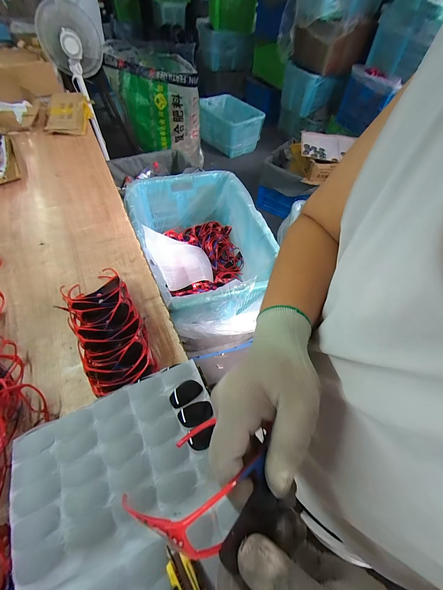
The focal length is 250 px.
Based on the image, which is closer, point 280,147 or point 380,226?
point 380,226

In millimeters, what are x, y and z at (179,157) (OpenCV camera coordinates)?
(-354, -1168, 2082)

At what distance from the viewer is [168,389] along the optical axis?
1.391 ft

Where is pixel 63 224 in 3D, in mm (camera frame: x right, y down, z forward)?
(-527, -237, 822)

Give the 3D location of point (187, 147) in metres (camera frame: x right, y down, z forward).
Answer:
(-0.294, -1.260, 2.088)

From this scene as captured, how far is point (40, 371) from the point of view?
545mm

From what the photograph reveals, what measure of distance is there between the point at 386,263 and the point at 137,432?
0.401 m

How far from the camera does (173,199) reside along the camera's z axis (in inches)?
45.25

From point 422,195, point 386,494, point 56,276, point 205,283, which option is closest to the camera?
point 422,195

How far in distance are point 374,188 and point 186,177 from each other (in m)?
1.010

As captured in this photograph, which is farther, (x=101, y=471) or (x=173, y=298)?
(x=173, y=298)

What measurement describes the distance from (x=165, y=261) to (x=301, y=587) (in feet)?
3.207

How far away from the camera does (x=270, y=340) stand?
0.224m

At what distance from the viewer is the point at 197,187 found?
3.725 feet

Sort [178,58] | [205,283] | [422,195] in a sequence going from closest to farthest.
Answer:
1. [422,195]
2. [205,283]
3. [178,58]

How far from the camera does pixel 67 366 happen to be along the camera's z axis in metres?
0.558

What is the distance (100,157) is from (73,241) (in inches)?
20.95

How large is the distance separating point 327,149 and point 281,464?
2227mm

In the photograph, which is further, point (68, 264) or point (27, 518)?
point (68, 264)

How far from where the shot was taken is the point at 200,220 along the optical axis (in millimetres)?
1276

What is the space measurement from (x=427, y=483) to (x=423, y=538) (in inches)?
1.60

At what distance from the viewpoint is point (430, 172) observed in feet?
0.562

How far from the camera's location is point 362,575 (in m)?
0.175
